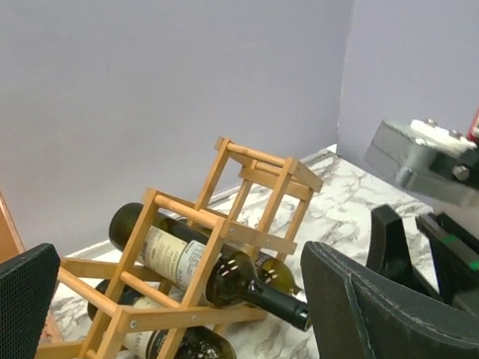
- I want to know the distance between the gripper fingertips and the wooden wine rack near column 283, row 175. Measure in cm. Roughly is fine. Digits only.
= 42
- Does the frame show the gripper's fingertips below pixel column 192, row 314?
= no
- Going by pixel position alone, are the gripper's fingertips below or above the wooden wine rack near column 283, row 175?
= below
